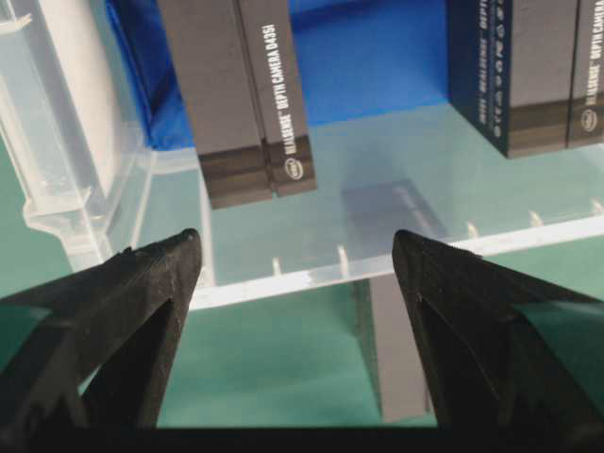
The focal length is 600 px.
Is it more than 40 centimeters from the camera to the point at column 316, row 260? Return JSON.
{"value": false}
Determine whether the point at column 583, row 159 or the point at column 289, row 38 is closer to the camera. Return JSON.
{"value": "point at column 289, row 38"}
Find the depth of the point at column 56, row 369. I need it in centimetres. No need to be exact. Return JSON.
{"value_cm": 9}
